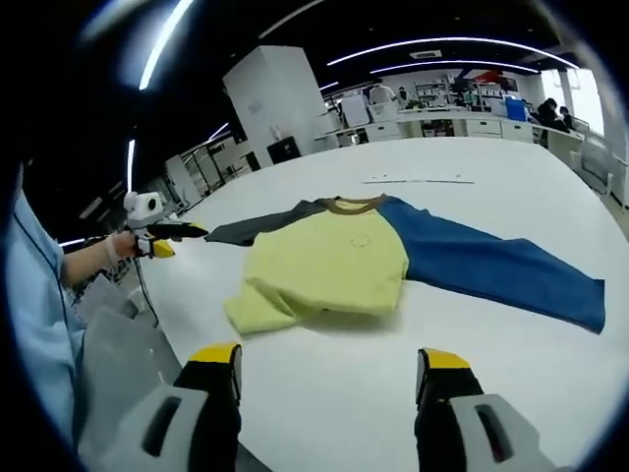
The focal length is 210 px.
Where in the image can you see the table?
[510,187]

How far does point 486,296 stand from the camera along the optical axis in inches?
6.82

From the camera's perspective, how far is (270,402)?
16.1cm

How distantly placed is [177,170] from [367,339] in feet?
21.415

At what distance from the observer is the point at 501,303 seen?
0.158 m

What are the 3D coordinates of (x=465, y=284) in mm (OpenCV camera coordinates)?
(157, 36, 195)

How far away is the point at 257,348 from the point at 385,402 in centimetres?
15.9

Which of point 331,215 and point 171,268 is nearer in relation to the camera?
point 331,215

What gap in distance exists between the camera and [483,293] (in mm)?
177

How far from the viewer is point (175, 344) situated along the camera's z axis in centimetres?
26.3

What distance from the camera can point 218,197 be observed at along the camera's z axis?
48.76 inches

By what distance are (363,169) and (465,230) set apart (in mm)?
455

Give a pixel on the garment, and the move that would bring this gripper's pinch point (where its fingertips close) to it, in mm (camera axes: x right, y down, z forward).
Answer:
(333, 261), offset (-1, -43, 171)

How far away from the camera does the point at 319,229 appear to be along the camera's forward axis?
1.278ft

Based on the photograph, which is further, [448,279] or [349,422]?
[448,279]

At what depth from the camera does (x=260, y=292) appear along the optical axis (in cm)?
26.9

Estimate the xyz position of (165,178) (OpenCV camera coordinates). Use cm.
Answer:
(-455.4, -210.8, 426.9)

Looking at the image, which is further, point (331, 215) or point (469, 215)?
point (331, 215)

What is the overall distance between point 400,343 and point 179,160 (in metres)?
6.629
